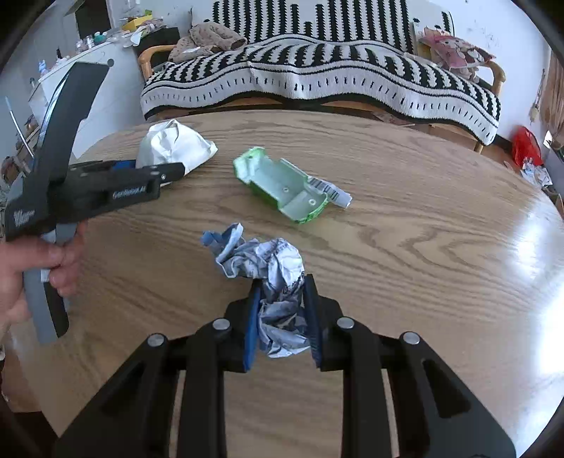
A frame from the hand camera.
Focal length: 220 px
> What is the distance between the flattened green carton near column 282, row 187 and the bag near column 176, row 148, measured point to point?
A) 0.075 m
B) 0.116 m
B
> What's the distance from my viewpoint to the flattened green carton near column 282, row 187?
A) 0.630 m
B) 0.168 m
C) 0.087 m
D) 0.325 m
B
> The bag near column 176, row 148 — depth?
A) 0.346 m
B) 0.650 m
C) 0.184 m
C
